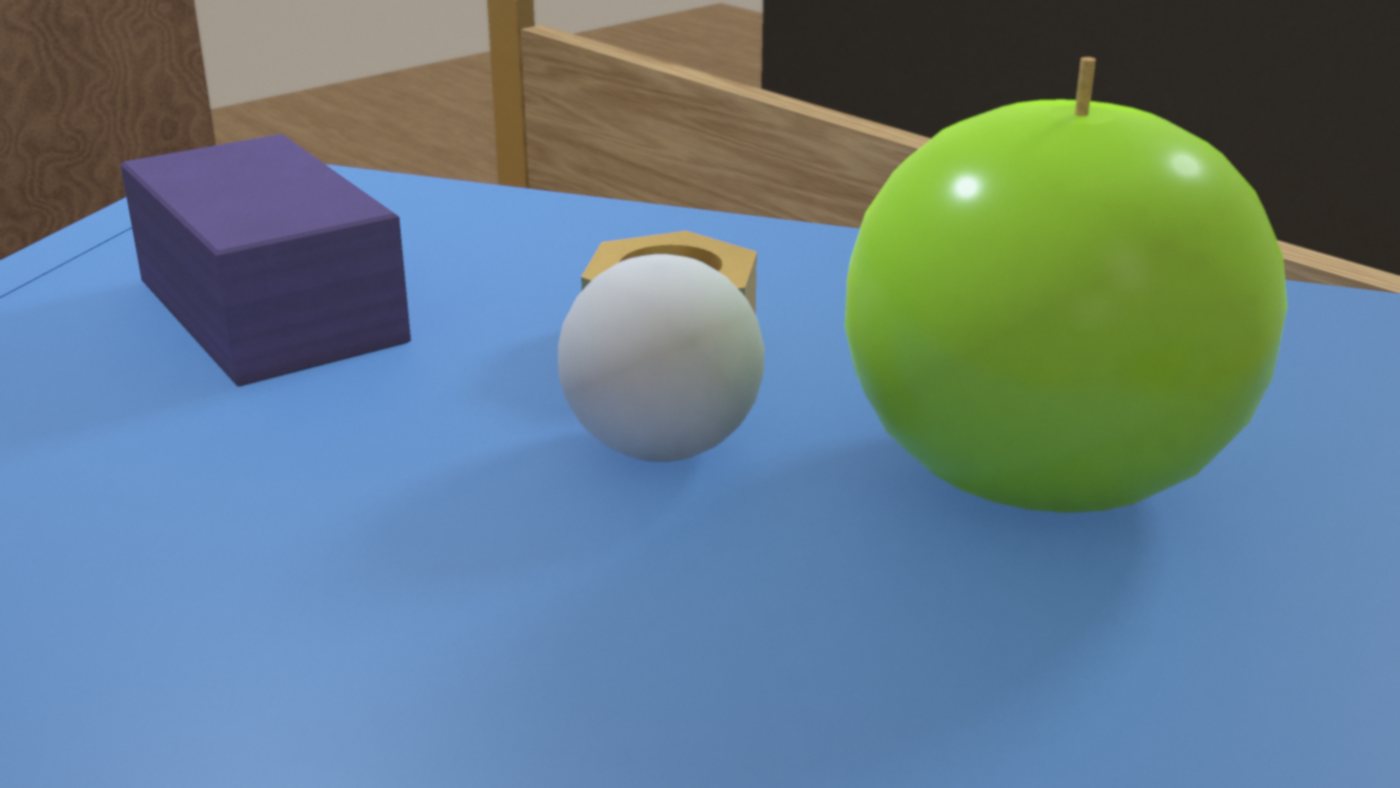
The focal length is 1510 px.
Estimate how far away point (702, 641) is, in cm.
25.9
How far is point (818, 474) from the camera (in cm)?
31.0
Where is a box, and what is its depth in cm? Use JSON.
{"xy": [268, 256], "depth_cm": 33.6}
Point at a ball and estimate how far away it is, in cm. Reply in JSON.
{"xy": [661, 358], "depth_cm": 28.9}
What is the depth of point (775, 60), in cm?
166.9
